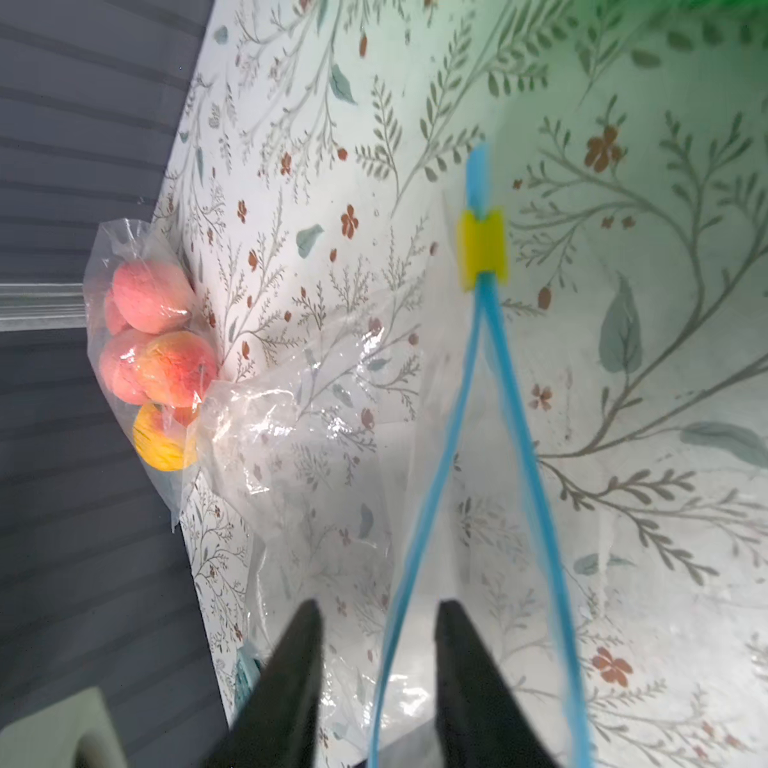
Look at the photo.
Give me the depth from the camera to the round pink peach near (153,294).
39.9 centimeters
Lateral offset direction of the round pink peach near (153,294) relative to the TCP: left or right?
left
